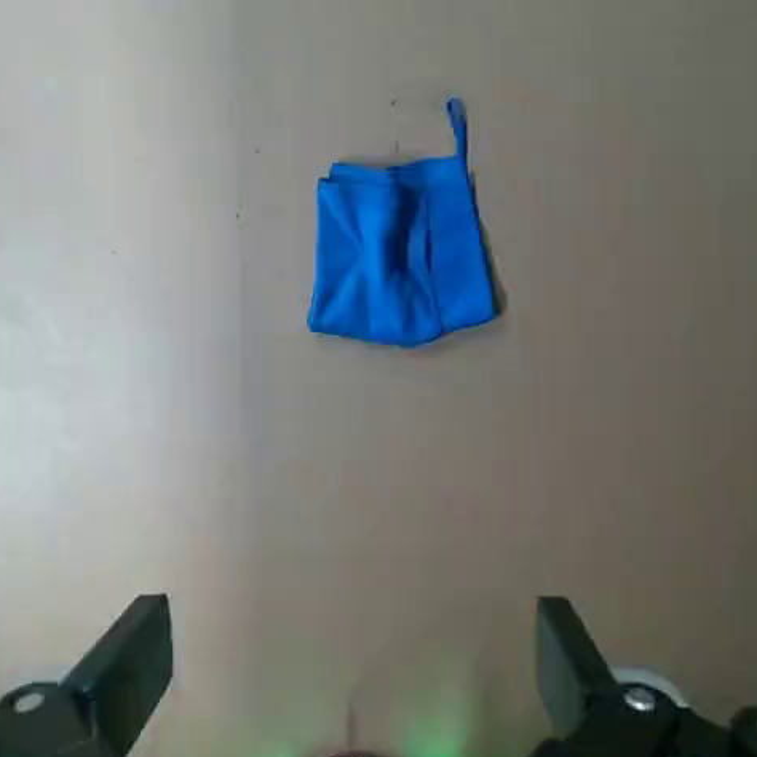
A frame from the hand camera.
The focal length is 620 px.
Operator: Is the cloth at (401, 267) located on the left relative to the gripper in this image?
Robot: nope
Operator: gripper pushed 20 centimetres where it points... still short of the cloth?
Robot: yep
